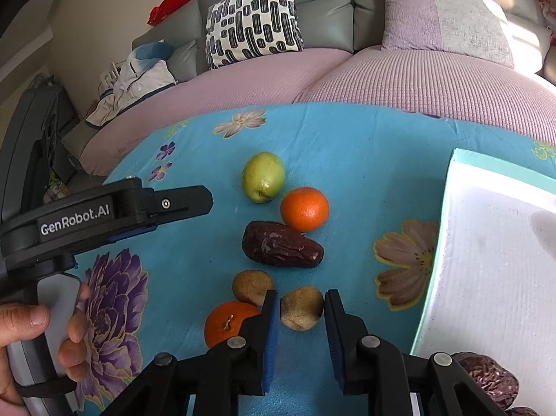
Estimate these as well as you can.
Operator: Adding atmospheric haze in post, where far objects fade toward gray, which of the tangerine at column 222, row 324 or the green fruit at column 264, row 171 would fade more toward gray?
(A) the tangerine
(B) the green fruit
Robot: B
Operator: If a horizontal line swept down the image from its top edge, which would it touch first, the green fruit at column 264, row 171 or the small brown fruit at column 303, row 304?
(A) the green fruit
(B) the small brown fruit
Robot: A
Operator: If depth keying removed only the more distant of the tangerine at column 222, row 324 and the green fruit at column 264, row 171, would the green fruit at column 264, row 171 disappear from the picture?
(A) yes
(B) no
Robot: A
